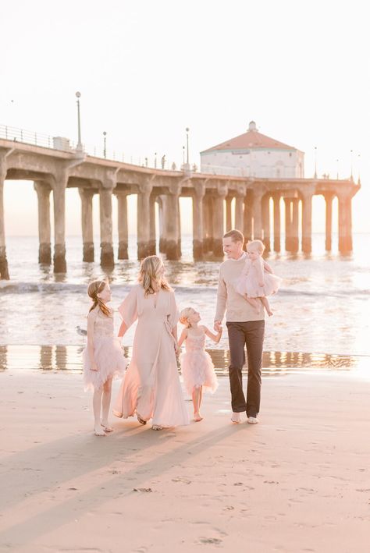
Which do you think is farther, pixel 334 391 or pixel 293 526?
pixel 334 391

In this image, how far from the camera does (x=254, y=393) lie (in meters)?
5.79

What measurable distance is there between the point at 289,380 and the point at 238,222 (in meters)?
50.7

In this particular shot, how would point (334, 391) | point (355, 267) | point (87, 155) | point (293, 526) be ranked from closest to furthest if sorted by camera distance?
point (293, 526) < point (334, 391) < point (87, 155) < point (355, 267)

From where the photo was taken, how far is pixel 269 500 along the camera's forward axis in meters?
3.98

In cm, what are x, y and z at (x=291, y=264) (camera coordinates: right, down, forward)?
(699, -82, 4803)

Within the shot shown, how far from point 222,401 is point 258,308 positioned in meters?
1.34

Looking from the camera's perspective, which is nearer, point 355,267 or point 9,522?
point 9,522

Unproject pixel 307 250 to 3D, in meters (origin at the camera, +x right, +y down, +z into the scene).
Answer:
(10.69, -2.25, 64.06)

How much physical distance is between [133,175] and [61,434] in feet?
130

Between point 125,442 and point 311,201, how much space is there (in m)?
58.1

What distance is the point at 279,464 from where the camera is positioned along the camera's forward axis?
15.2ft

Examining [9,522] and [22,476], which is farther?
[22,476]

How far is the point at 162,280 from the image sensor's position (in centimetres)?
566

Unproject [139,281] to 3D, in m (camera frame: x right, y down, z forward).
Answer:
(-0.35, 0.04, 5.64)

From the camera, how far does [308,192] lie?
61625 millimetres

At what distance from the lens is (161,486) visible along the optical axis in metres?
4.23

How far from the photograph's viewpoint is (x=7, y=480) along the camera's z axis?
14.2 ft

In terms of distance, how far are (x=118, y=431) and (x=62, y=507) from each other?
5.47 ft

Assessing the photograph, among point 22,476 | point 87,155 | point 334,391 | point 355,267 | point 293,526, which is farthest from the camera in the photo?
point 355,267

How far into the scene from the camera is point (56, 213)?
3503cm

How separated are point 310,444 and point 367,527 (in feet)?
4.74

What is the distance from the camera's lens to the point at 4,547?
11.2ft
